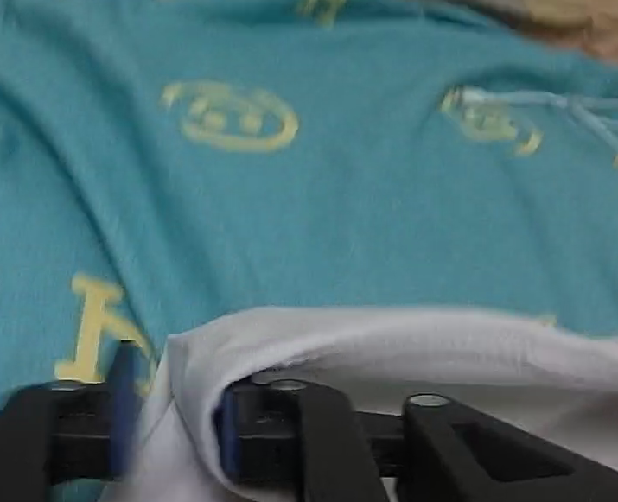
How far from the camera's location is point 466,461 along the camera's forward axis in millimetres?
83

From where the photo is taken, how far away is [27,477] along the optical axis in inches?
2.76

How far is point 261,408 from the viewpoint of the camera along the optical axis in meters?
0.106

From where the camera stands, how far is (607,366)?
0.463ft

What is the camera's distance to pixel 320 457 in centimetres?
8.4

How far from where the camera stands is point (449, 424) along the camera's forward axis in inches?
3.76
